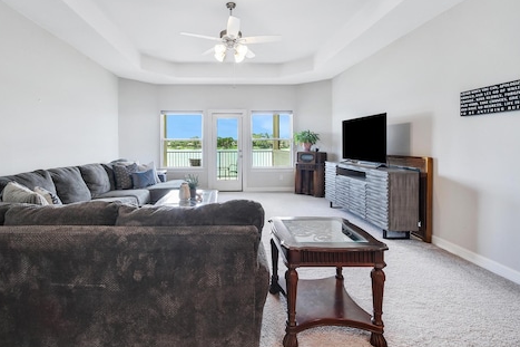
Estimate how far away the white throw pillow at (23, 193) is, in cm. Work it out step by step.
Endpoints: (1, 199), (51, 202)
True size ≈ 34.9 cm
Size in the image = √((51 − 1)² + (202 − 199)²) = 50 px
Focal length ≈ 290 px
Distance = focal length × true size / size in the image = 290 × 34.9 / 50 = 202.4 cm
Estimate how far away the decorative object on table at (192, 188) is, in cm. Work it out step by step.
Endpoints: (188, 174), (196, 200)
True size ≈ 33.7 cm
Size in the image = √((196 − 188)² + (200 − 174)²) = 27 px
Distance = focal length × true size / size in the image = 290 × 33.7 / 27 = 362.0 cm
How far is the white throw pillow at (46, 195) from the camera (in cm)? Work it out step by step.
Endpoints: (34, 187), (60, 204)
True size ≈ 28.0 cm
Size in the image = √((60 − 34)² + (204 − 187)²) = 31 px
Distance = focal length × true size / size in the image = 290 × 28.0 / 31 = 261.9 cm
